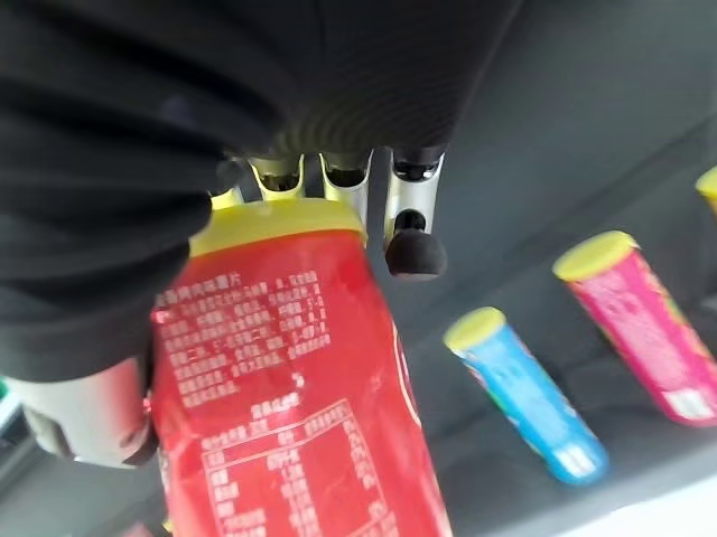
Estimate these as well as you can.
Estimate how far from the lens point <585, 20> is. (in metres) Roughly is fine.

0.41m

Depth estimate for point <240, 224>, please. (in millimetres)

88mm

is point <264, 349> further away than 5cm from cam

Yep

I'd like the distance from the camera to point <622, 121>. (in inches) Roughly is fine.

17in

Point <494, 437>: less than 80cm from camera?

Yep

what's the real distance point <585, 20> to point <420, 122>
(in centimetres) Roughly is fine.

52cm

